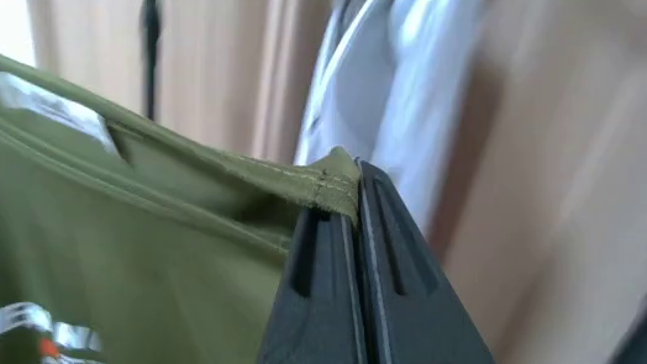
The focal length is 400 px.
Input: What's the distance from my viewpoint to the surface at (552,206)?
Output: Around 48.6 cm.
Input: From where this photo was taken, how far away is the surface at (520,202)?
Output: The surface at (520,202) sits about 49.6 cm away.
Input: Please estimate how far the surface at (599,170) lies from the surface at (627,188).
Output: 3.3 cm
Input: The surface at (484,265) is how far from the surface at (520,202)?
Output: I'd say 9.9 cm.
Input: what is distance of the surface at (599,170) to the camera
Output: Its depth is about 45.0 cm.
Input: What's the distance to the surface at (506,214) from the camera position?
Output: About 50.4 cm.
Input: Depth to the surface at (627,188), please.
Output: Roughly 43.8 cm.
